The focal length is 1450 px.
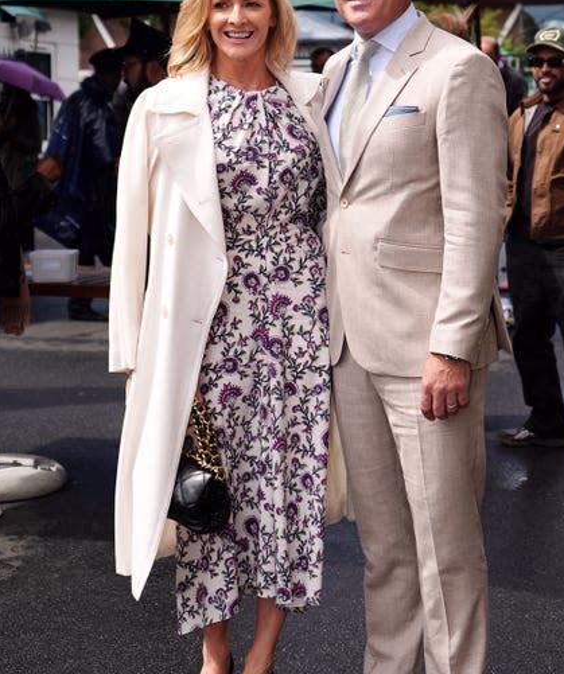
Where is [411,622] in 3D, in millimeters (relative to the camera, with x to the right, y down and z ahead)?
(349, 772, 3924)

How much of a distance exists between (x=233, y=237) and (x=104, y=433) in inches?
165

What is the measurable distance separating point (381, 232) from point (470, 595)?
3.11 ft

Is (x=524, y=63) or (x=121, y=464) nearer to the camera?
(x=121, y=464)

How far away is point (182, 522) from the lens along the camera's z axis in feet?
12.4

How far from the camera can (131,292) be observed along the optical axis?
390 cm

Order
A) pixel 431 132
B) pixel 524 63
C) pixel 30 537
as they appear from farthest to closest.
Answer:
pixel 524 63 → pixel 30 537 → pixel 431 132

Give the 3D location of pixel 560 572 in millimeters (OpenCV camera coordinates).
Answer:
(1050, 888, 5455)

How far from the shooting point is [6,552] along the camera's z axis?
5.86 m

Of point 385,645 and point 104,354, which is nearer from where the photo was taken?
point 385,645

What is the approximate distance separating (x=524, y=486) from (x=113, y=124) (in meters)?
5.11

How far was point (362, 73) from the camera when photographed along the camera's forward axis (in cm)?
376

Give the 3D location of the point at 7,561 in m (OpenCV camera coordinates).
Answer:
(-1.08, 0.88, 5.74)

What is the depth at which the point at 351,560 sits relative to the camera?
571 cm

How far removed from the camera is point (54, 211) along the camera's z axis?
10420mm

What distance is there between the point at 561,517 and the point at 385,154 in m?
3.07

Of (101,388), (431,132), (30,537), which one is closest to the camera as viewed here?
(431,132)

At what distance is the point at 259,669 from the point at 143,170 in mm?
1391

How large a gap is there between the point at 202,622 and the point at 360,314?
0.97 m

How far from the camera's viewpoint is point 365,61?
12.3 ft

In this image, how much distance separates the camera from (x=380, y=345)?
12.1 feet

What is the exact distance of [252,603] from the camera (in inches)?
205

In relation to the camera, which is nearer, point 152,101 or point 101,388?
point 152,101
